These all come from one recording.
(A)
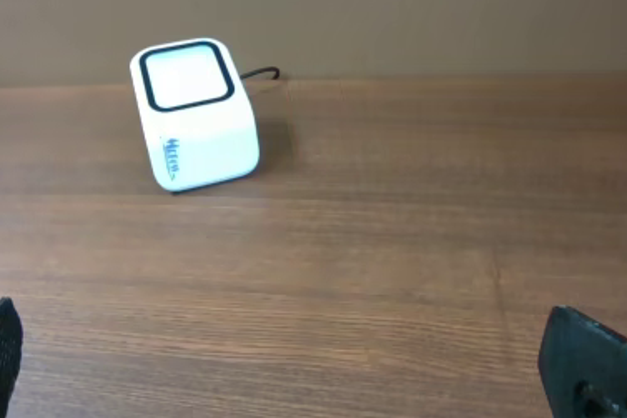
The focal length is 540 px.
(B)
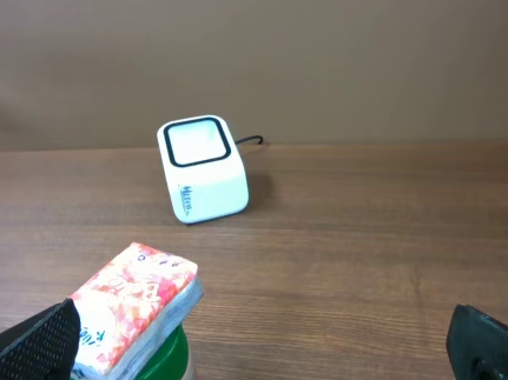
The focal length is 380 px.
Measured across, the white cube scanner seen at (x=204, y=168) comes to 89 mm.
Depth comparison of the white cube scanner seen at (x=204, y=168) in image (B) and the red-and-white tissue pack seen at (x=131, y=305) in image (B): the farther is the white cube scanner.
